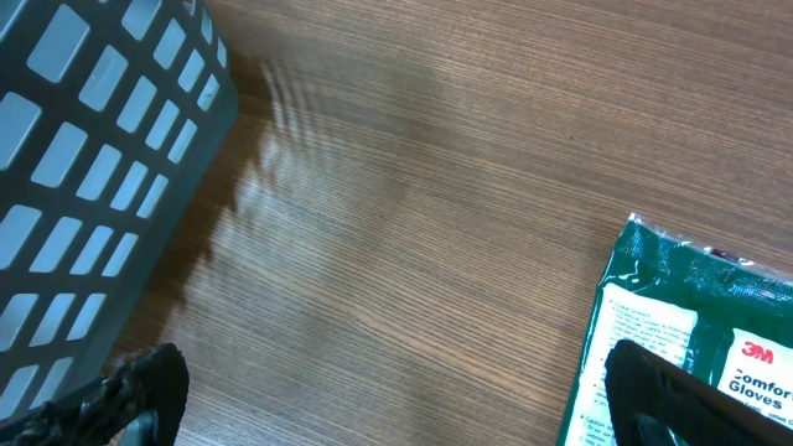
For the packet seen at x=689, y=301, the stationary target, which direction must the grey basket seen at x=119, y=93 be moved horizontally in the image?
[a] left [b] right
b
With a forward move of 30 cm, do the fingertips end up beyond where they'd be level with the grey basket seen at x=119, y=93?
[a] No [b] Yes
b
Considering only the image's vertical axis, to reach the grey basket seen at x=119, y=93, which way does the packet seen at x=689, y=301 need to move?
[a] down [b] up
b
